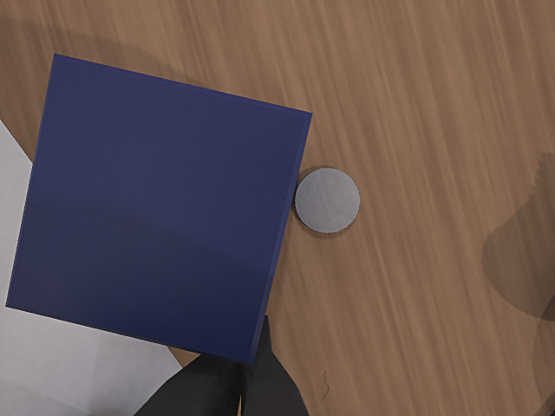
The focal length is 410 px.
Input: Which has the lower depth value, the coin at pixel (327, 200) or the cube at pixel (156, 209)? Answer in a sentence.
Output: Between the coin at pixel (327, 200) and the cube at pixel (156, 209), the one closer to the camera is the cube.
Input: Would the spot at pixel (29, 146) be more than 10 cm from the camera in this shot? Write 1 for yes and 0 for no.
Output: 1
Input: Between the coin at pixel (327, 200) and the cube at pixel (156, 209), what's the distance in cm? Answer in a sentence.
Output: Between the coin at pixel (327, 200) and the cube at pixel (156, 209), the distance is 6.7 cm.
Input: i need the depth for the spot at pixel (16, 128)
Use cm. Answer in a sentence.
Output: The distance between the lens and the spot at pixel (16, 128) is 14.2 cm.
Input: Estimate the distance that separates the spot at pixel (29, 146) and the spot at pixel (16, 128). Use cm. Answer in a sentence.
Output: The estimated distance from the spot at pixel (16, 128) to the spot at pixel (29, 146) is 0.8 cm.
